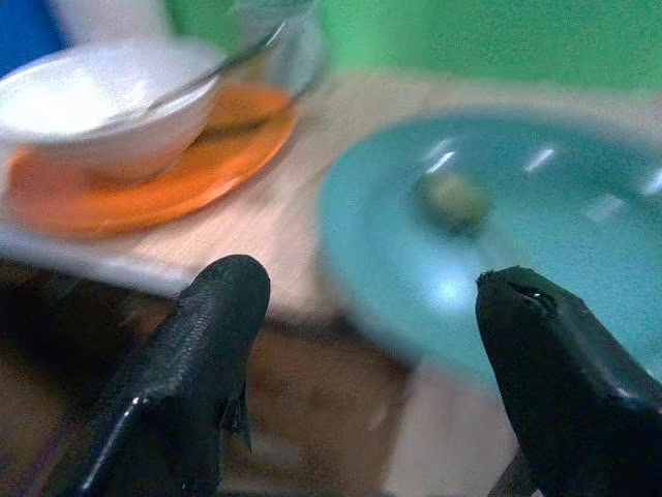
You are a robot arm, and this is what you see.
The distance between the lens and the white bowl at [98, 97] is 33.2 cm.
The depth of the orange plate at [155, 204] is 29.0 cm.
From the viewpoint of this photo, pixel [313, 109] is 40.2 cm away.
In this image, the depth of pixel [371, 242] is roughly 23.8 cm.
Between pixel [463, 194] and pixel [591, 333], the object deeper in the scene is pixel [463, 194].
Measured from the camera, pixel [495, 226] is 26.1 cm away.
Looking through the camera, pixel [216, 241] is about 26.9 cm away.
